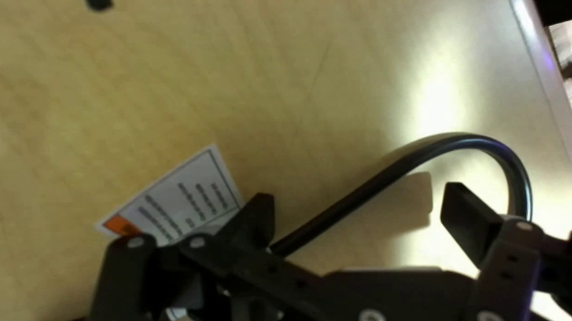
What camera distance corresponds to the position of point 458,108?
0.171 meters

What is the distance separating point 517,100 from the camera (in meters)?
0.180

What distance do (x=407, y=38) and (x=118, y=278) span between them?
6.01 inches

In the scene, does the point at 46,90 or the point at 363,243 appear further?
the point at 363,243

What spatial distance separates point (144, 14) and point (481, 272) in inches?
5.57

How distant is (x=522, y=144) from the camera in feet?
0.604

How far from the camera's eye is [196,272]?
0.111 meters

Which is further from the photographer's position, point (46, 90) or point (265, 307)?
point (46, 90)

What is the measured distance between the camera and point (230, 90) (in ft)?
0.462

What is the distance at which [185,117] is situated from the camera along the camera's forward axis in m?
0.137

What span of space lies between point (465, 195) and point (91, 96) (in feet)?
0.507

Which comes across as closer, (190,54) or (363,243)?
(190,54)

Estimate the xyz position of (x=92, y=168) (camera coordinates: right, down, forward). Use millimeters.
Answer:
(-74, 3, 130)

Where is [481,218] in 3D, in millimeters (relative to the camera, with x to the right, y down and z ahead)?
(75, 22, 127)

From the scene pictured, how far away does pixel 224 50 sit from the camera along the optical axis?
0.139 meters

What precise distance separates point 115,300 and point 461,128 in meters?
0.168

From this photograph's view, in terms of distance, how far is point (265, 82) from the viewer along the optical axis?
0.474ft
